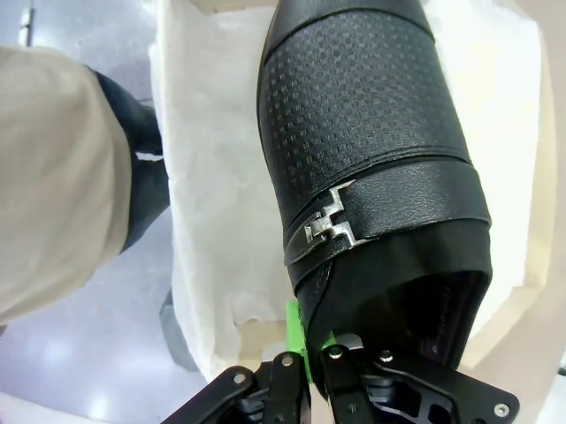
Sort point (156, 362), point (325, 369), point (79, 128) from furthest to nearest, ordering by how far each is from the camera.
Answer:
point (156, 362)
point (79, 128)
point (325, 369)

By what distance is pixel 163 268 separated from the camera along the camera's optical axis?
126.7 cm

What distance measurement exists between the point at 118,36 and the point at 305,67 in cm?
137.2

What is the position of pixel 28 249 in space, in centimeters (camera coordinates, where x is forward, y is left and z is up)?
(22.1, 23.6, -1.8)

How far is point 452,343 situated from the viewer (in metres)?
0.121

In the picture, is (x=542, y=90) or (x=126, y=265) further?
(x=126, y=265)

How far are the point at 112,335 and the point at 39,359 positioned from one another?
71.7 cm

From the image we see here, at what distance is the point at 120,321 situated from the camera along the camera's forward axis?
132.6cm

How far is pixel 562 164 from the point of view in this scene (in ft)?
1.056

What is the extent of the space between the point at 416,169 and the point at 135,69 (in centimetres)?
131.2

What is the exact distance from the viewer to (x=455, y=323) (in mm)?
118

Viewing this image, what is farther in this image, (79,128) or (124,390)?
(124,390)

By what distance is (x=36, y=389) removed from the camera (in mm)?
1474

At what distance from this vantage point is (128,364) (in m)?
1.385

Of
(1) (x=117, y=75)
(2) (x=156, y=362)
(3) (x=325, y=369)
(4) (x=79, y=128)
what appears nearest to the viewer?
(3) (x=325, y=369)

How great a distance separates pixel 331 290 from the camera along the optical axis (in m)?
0.100

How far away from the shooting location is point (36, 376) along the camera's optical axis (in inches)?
56.76

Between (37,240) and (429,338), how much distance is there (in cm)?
31.5

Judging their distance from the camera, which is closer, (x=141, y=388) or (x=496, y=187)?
(x=496, y=187)

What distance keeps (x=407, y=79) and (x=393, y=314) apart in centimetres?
10.3

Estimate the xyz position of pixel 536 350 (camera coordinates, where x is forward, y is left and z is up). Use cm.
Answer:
(38.8, -40.7, -19.9)

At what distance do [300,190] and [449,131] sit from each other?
0.191 feet

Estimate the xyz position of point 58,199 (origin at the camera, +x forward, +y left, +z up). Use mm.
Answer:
(248, 218, 29)
